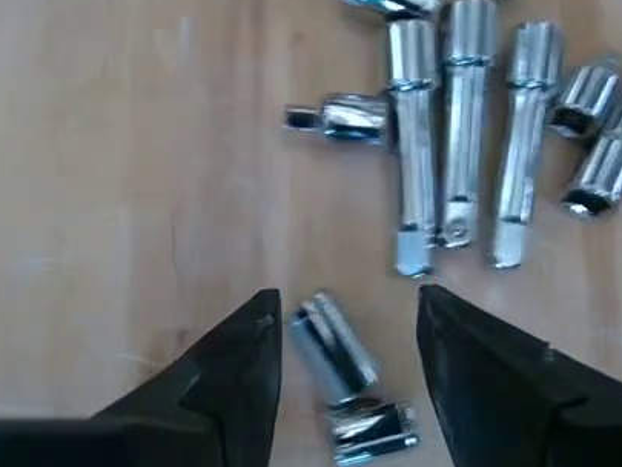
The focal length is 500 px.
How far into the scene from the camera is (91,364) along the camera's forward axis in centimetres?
12.7

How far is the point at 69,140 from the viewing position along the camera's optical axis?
13.5cm

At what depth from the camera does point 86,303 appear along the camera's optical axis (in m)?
0.129

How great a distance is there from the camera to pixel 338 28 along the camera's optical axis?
5.91 inches

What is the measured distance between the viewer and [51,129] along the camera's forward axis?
0.442ft

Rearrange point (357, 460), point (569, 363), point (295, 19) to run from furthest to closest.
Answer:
point (295, 19)
point (357, 460)
point (569, 363)

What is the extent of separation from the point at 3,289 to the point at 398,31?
126mm

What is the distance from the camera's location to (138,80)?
14.0 cm

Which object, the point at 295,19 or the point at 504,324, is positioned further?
the point at 295,19

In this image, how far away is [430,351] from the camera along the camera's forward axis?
3.82 inches

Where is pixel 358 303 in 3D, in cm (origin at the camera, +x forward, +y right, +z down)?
(13.8, 1.3, 1.9)

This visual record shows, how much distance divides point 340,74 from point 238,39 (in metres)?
0.032

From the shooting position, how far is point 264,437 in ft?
0.320

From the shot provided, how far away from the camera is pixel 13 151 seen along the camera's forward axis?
13.3cm

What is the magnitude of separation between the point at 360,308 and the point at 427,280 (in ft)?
0.069

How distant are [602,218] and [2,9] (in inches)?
7.31

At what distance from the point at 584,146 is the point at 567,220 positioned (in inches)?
0.92

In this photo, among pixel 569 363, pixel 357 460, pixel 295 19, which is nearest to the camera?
pixel 569 363

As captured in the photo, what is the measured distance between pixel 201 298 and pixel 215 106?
5.4 cm

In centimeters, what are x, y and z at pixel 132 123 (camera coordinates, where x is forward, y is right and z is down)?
(13.8, -5.0, -3.1)

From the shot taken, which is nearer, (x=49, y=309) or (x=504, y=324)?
(x=504, y=324)

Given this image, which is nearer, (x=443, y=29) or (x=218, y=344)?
(x=218, y=344)

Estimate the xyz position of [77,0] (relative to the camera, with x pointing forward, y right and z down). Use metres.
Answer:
(0.141, -0.068, -0.067)
